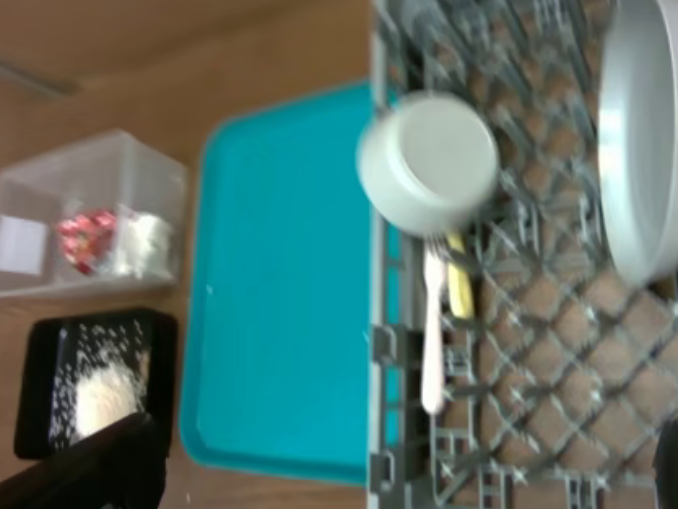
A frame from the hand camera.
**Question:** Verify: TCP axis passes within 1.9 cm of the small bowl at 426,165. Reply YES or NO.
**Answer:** NO.

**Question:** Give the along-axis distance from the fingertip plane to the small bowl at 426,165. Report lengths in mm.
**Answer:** 323 mm.

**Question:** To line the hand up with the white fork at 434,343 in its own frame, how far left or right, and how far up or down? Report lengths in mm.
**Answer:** 19 mm right, then 195 mm down.

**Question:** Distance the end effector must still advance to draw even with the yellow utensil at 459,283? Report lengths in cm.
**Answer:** 33.0 cm.

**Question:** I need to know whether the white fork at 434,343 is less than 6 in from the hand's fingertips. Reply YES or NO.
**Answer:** NO.

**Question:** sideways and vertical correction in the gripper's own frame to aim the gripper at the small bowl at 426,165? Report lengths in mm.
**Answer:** 11 mm right, then 38 mm down.

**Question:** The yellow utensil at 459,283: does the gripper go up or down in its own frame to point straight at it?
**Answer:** Down.

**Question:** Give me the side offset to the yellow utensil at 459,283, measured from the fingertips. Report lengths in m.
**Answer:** 0.040 m right.

